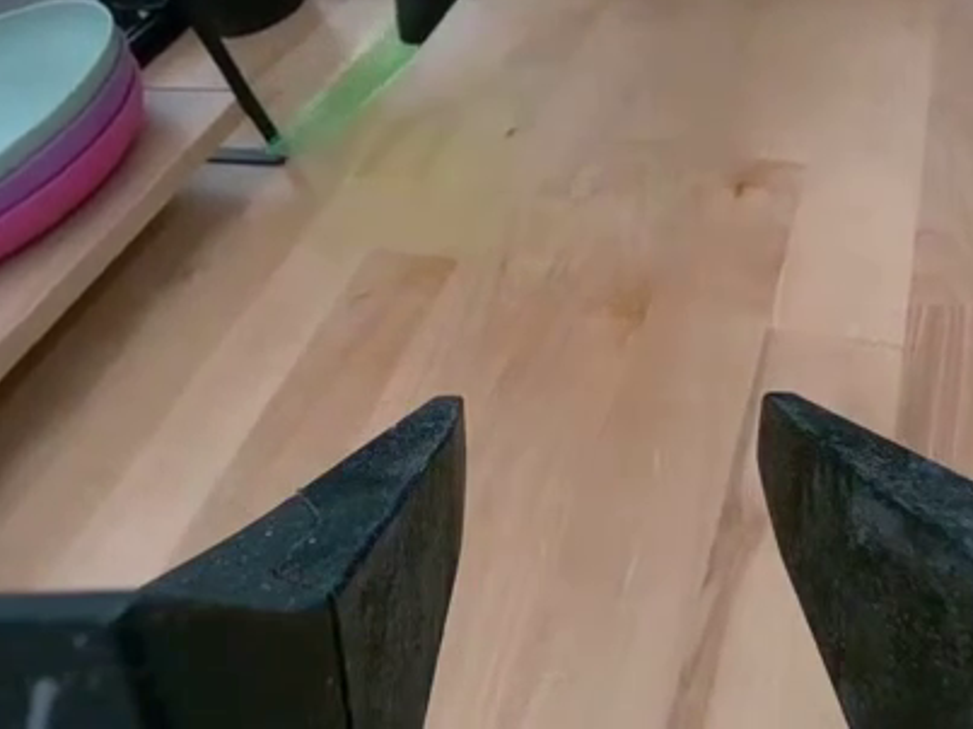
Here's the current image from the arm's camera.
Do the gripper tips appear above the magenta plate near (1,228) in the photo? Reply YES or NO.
NO

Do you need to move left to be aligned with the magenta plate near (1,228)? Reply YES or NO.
YES

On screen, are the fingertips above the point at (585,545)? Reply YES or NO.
YES

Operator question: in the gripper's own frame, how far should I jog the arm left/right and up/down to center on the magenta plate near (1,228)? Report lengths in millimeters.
left: 245 / down: 29

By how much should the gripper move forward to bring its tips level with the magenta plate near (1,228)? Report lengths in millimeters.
228

